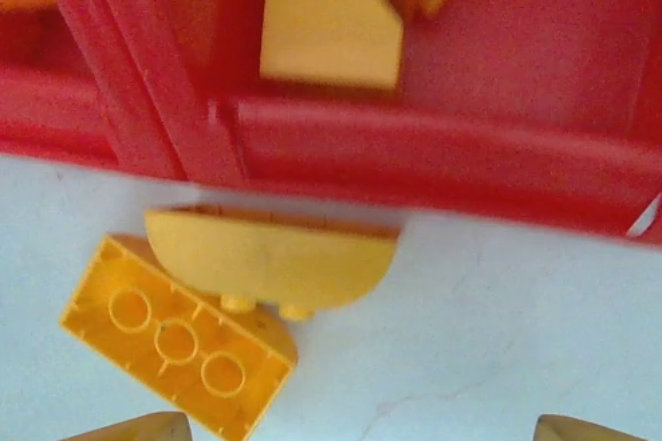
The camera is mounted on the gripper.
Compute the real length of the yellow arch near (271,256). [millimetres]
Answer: 58 mm
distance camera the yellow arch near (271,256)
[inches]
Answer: 5.1 in
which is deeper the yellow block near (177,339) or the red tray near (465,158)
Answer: the yellow block
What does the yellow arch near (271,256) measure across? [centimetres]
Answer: 2.3 cm
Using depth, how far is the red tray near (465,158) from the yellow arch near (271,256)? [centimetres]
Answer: 5.2 cm
